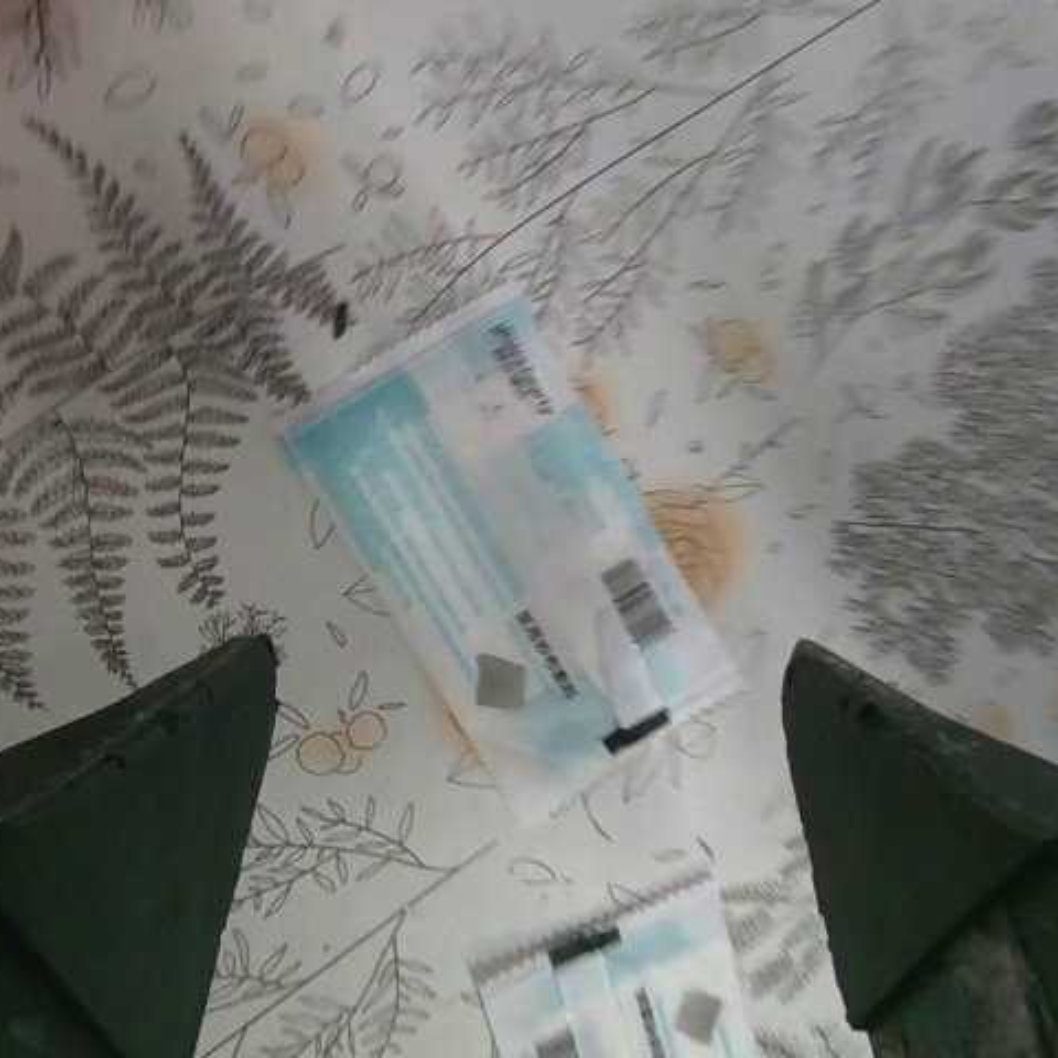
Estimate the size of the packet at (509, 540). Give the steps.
True size ~ 10.2 cm
Endpoints: (390, 351), (636, 741)
Size in pixels = sqrt((636 - 390)**2 + (741 - 351)**2) = 461 px
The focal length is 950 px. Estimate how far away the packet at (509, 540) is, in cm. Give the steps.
Depth = focal length * true size / size in pixels = 950 * 10.2 / 461 = 21.0 cm
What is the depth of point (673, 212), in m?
0.214
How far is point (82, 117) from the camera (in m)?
0.183
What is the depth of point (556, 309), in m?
0.209
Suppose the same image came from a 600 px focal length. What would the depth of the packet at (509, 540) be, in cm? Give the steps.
Depth = focal length * true size / size in pixels = 600 * 10.2 / 461 = 13.3 cm
